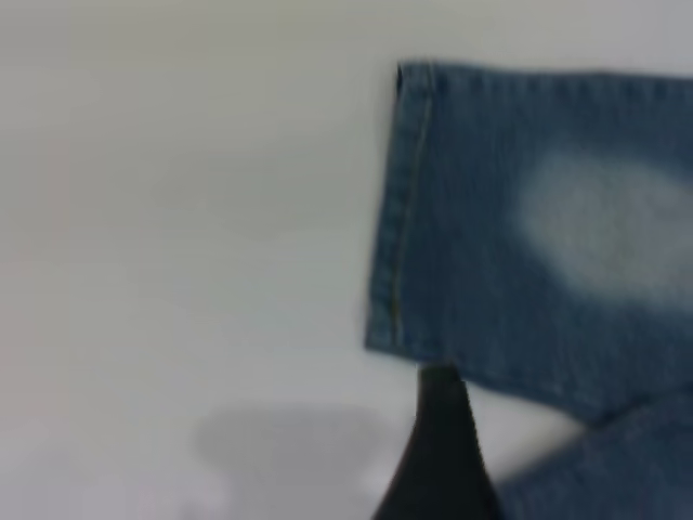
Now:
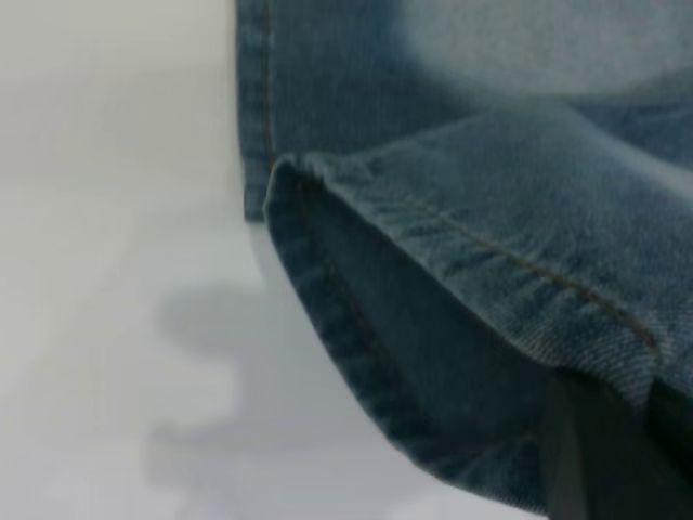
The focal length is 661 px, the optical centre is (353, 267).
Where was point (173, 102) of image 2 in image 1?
[327, 240]
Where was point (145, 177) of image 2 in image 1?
[302, 298]
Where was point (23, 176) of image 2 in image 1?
[209, 293]
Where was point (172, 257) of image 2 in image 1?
[319, 365]
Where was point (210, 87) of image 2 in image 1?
[356, 229]
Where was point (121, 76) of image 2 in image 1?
[289, 219]
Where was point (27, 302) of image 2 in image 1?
[203, 395]
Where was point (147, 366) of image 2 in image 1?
[294, 457]
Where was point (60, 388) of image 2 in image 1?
[223, 470]
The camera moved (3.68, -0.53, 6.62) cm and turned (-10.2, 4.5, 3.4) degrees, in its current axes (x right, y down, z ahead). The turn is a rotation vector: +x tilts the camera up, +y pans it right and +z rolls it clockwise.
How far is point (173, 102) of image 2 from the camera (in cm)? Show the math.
Match in image 1: (327, 240)
Lens distortion: small
Without the rotation = (327, 240) rotated by (10.2, -4.5, -3.4) degrees = (268, 123)
Parallax in x = 268 − 173 = 95 px
Pixels from centre = 268 − 353 = -85 px
Depth = (focal length × move right − pixels from centre × move ahead) ÷ parallax = (661 × 3.68 − (-85) × 6.62) ÷ 95 = (2432.48 − (-562.7)) ÷ 95 = 2995.18 ÷ 95 = 31.5 cm
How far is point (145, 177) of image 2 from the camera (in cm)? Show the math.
Match in image 1: (302, 298)
Lens distortion: small
Without the rotation = (302, 298) rotated by (10.2, -4.5, -3.4) degrees = (247, 184)
Parallax in x = 247 − 145 = 102 px
Pixels from centre = 247 − 353 = -106 px
Depth = (focal length × move right − pixels from centre × move ahead) ÷ parallax = (661 × 3.68 − (-106) × 6.62) ÷ 102 = (2432.48 − (-701.72)) ÷ 102 = 3134.2 ÷ 102 = 30.7 cm
